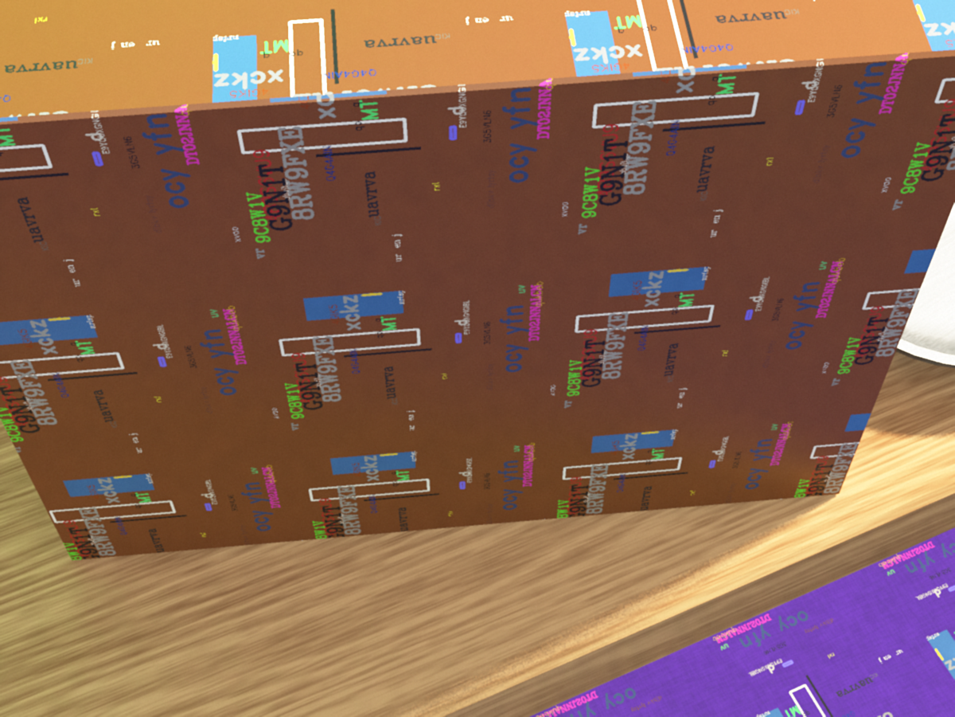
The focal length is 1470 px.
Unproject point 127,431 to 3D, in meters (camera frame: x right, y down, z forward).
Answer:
(-0.079, 0.017, 0.334)

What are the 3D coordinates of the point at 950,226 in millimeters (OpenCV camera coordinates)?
(141, -39, 439)

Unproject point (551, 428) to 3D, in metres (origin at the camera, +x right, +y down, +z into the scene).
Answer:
(0.018, 0.017, 0.350)

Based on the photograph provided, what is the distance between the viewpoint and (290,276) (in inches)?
11.56

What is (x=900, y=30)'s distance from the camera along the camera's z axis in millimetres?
263

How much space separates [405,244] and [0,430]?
170 millimetres

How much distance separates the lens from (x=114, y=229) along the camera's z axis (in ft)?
0.909

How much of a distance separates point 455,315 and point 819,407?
0.327 ft

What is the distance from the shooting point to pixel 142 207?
0.273m

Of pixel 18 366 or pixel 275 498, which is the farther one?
pixel 275 498

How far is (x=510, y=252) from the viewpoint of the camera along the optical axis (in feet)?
0.964

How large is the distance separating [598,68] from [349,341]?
0.087m

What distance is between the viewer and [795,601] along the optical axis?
131.7 cm

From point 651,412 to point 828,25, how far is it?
11.3 centimetres

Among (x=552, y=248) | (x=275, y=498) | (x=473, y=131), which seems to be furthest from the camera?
(x=275, y=498)

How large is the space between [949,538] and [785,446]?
105.7 centimetres

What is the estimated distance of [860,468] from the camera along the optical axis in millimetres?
396

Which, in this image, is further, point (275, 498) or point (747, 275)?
point (275, 498)

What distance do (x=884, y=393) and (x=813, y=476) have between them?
0.144ft

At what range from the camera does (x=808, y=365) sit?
338 millimetres

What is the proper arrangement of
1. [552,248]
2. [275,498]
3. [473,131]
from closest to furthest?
[473,131], [552,248], [275,498]

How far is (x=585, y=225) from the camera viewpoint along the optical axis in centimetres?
28.9

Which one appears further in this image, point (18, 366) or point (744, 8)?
point (18, 366)
